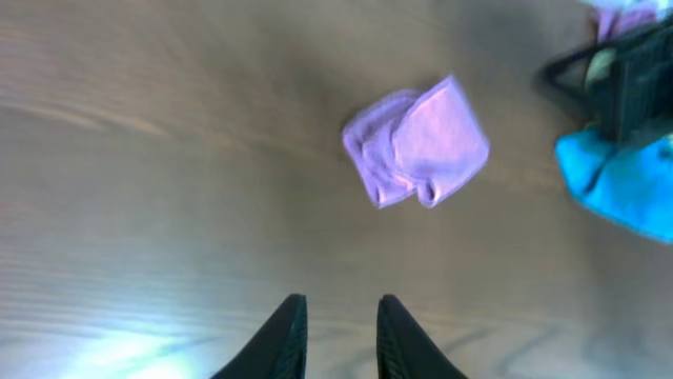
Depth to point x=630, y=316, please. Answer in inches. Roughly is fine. 19 inches
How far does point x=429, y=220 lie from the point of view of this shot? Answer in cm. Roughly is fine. 40 centimetres
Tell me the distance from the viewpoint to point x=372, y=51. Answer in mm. 417 millimetres
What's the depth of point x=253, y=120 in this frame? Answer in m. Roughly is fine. 0.36 metres
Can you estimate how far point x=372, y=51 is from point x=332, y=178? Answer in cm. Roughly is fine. 17 centimetres
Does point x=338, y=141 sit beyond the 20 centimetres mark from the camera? Yes
